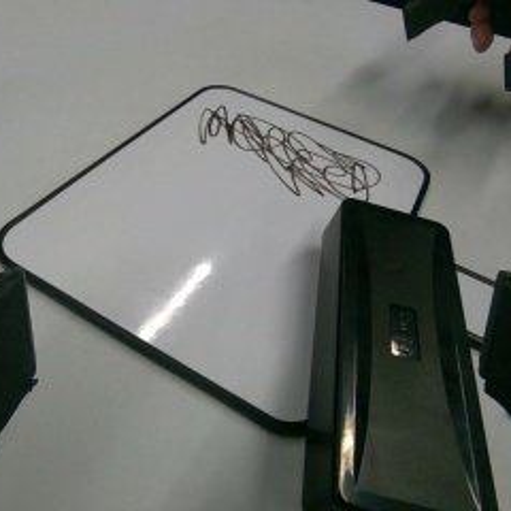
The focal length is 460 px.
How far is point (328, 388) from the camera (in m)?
0.148
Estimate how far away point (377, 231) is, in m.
0.190
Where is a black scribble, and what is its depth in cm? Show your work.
Location: (307, 165)
Opposite edges: (201, 120), (366, 194)
Apparent size = √((366 − 201)² + (194 − 120)²) = 181 px
True size ≈ 11.3 cm
Depth = focal length × true size / apparent size = 460 × 11.3 / 181 = 28.7 cm
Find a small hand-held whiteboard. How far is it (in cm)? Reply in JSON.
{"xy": [169, 243], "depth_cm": 21.8}
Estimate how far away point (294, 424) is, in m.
0.163
